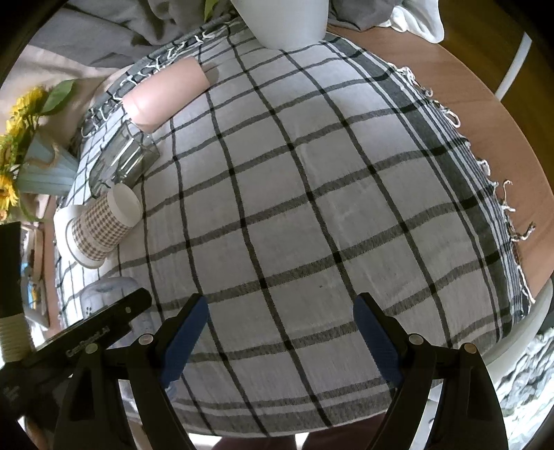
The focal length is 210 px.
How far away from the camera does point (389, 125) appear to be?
0.160 metres

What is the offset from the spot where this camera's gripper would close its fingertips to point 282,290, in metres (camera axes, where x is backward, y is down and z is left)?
(-0.027, 0.003, -0.001)

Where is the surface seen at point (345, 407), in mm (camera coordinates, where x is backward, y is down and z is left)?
(-126, 136, -52)

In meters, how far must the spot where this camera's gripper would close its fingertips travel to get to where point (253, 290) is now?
0.039

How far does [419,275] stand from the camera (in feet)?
0.439

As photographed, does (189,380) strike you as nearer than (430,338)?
No

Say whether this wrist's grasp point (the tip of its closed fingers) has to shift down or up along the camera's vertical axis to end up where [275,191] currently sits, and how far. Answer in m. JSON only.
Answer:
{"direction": "up", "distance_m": 0.075}

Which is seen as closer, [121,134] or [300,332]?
[300,332]

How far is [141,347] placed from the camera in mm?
62

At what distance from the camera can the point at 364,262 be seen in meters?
0.146

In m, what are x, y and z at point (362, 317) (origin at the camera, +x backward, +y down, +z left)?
(-0.094, 0.039, -0.040)

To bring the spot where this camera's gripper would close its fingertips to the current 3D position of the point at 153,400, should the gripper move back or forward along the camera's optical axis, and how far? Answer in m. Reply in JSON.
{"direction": "back", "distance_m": 0.088}

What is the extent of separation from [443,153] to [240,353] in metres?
0.252

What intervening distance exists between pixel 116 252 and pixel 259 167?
8.08 inches

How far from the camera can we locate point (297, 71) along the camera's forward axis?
7.78 inches

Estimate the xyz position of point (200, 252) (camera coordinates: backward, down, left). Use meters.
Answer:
(-0.179, 0.013, 0.070)

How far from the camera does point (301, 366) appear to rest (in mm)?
141

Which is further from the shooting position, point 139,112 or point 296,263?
point 139,112

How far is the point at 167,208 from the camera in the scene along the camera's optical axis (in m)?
0.198

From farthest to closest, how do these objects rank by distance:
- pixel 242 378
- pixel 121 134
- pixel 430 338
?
pixel 121 134 → pixel 242 378 → pixel 430 338

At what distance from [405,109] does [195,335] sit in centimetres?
25.2

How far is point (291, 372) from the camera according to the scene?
0.466ft

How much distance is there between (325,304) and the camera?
0.483 feet

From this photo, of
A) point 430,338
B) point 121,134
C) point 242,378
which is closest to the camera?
point 430,338

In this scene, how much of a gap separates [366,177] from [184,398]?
269 millimetres

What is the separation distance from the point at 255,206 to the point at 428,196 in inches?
5.73

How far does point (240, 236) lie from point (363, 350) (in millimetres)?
132
